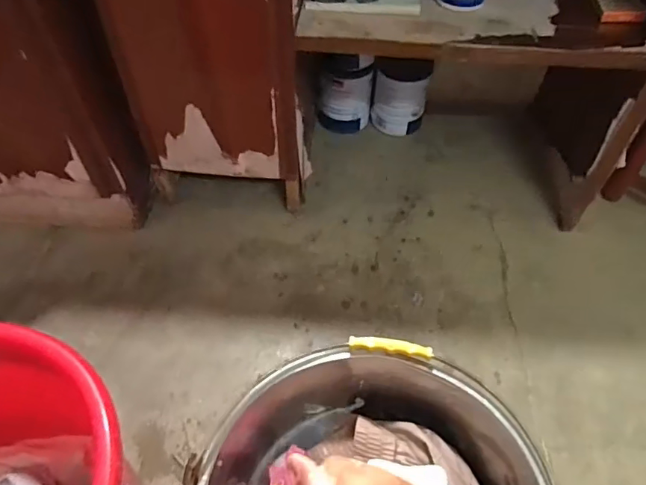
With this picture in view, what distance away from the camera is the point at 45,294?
926 mm

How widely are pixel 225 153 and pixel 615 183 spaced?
2.576 ft

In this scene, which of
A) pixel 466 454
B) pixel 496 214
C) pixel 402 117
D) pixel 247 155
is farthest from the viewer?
pixel 402 117

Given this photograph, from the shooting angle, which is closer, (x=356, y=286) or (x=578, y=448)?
(x=578, y=448)

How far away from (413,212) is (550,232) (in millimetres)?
278

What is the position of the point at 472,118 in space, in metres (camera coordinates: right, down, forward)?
(0.357, -0.295, 1.195)

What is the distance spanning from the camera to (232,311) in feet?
3.023

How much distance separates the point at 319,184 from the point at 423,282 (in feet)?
1.063

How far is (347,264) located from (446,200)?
10.54 inches

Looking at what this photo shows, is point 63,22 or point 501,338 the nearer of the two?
point 63,22

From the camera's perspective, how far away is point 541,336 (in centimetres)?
86.2

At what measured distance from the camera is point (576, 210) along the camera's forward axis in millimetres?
980

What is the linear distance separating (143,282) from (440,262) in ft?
1.873

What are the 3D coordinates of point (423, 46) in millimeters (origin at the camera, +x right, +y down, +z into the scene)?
(147, -287, 738)

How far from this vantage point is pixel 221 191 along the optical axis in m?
1.093

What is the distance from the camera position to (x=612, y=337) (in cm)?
82.3

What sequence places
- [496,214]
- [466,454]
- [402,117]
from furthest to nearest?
[402,117], [496,214], [466,454]

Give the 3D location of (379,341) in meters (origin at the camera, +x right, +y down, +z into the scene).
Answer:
(0.063, 0.110, 0.558)

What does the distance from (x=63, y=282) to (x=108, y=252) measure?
0.315 feet

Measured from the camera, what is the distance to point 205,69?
79.9 centimetres

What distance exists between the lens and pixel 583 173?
3.058 ft

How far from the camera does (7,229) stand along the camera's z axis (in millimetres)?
1069

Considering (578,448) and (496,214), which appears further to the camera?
(496,214)
